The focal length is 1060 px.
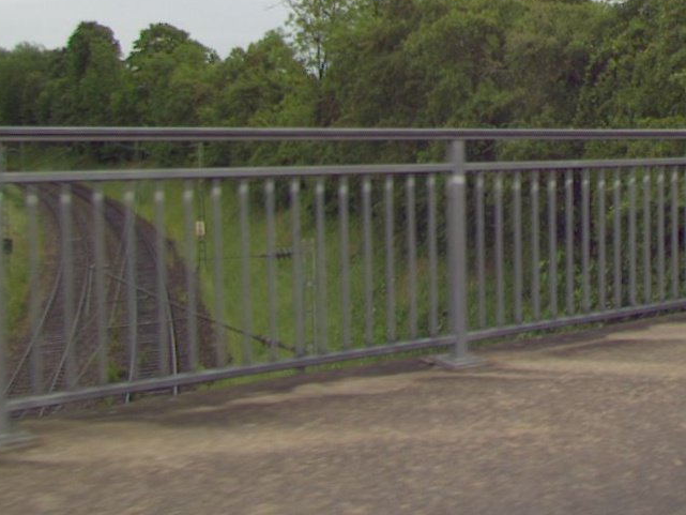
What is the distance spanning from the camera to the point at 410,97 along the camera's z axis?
4130 centimetres

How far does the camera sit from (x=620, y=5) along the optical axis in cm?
2184

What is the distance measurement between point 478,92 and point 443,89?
2959 mm

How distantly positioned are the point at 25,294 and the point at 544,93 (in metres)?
42.6

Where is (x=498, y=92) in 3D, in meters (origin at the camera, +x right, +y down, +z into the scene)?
(4.11, -4.15, 27.51)

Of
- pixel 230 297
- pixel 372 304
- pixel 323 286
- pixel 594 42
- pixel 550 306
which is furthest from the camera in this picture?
pixel 230 297

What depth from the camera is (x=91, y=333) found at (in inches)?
1873

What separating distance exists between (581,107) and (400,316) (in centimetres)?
1184

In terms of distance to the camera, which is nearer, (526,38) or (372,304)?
(526,38)

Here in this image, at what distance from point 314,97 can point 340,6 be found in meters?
4.66

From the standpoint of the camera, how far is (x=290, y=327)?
41359 mm

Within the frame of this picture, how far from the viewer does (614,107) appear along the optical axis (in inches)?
834

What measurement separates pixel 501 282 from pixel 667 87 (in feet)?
45.2

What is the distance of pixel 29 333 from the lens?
4876cm

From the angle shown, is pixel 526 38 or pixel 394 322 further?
pixel 394 322

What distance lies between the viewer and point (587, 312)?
18.9m

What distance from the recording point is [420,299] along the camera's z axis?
109 feet

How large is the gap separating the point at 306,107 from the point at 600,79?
1302 inches

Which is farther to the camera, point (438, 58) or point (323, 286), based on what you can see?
point (323, 286)

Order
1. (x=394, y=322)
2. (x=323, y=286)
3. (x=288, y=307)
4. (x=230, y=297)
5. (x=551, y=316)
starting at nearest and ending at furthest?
(x=551, y=316), (x=394, y=322), (x=323, y=286), (x=288, y=307), (x=230, y=297)

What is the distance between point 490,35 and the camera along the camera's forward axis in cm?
2809

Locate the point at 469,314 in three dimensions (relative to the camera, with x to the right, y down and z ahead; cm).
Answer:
(346, 147, 2884)

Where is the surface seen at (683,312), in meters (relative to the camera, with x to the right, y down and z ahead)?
(5.30, 0.85, 16.20)
